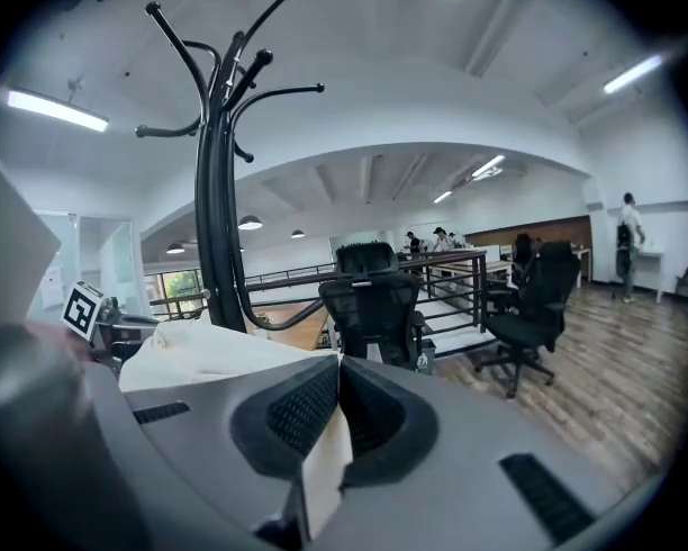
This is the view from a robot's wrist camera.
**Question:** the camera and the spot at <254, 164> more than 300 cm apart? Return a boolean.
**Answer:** false

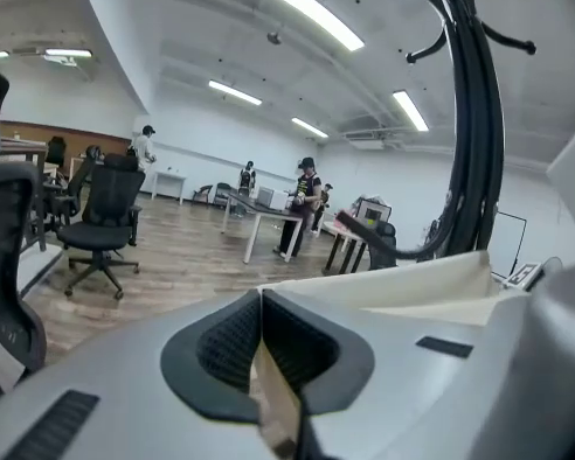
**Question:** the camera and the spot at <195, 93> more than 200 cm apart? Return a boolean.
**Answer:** true

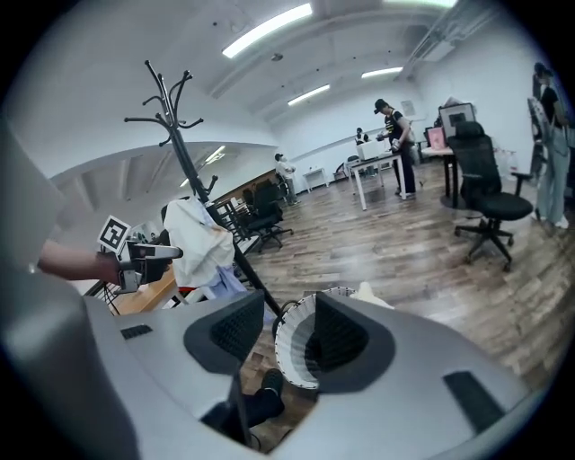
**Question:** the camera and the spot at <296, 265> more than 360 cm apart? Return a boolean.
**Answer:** false

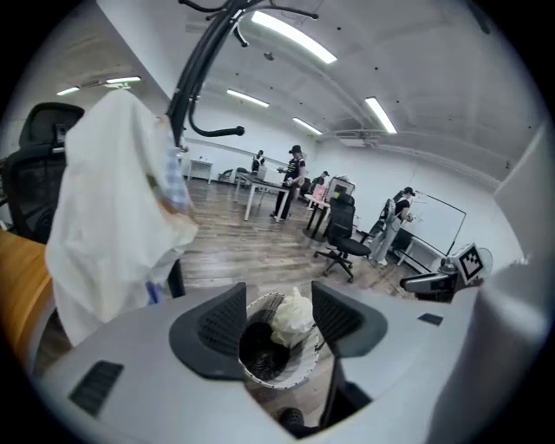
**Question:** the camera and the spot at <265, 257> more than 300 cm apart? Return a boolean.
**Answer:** false

